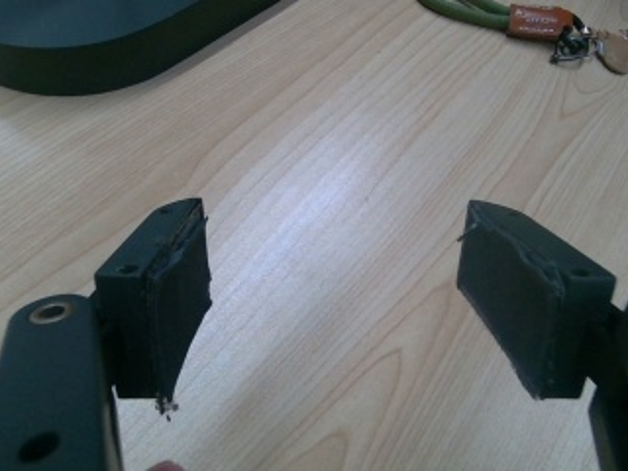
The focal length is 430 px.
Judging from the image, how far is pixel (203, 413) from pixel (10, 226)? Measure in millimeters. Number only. 116
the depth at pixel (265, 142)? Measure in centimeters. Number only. 21.8
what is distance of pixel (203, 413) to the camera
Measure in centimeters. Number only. 15.6
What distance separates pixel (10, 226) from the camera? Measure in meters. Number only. 0.181
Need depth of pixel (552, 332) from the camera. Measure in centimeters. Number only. 7.8
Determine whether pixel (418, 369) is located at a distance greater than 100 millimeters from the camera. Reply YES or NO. YES
